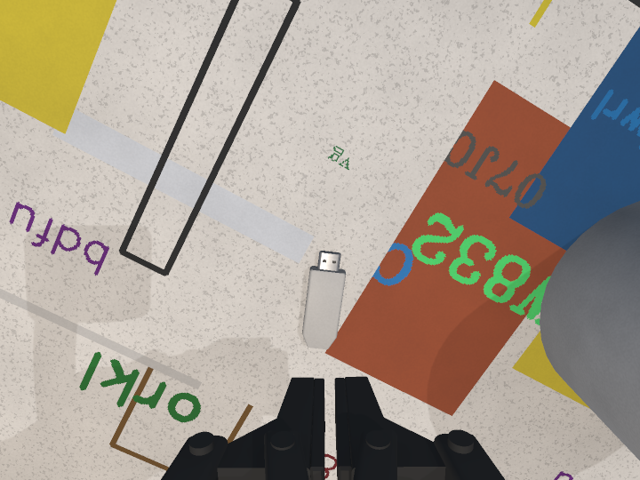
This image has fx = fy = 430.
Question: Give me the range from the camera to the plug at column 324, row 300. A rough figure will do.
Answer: 0.16 meters

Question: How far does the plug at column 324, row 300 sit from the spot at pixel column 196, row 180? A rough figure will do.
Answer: 0.07 meters

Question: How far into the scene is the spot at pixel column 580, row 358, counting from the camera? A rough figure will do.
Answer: 0.15 meters

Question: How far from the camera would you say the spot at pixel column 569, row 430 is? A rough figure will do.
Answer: 0.19 meters

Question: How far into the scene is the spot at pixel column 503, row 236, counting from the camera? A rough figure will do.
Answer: 0.16 meters

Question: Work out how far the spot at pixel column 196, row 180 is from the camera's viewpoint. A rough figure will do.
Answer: 0.16 meters

